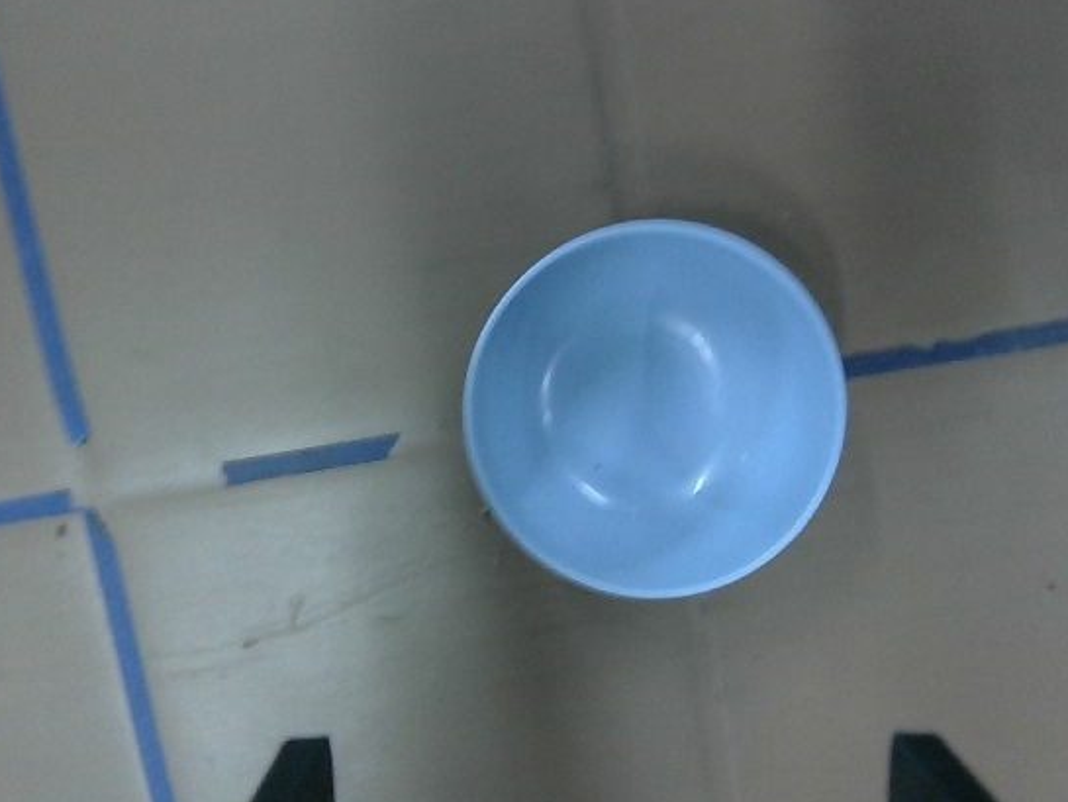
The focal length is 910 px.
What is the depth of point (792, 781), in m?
0.398
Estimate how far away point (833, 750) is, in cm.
39.7
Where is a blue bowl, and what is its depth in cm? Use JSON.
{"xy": [655, 391], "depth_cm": 36.7}
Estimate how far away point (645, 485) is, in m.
0.369
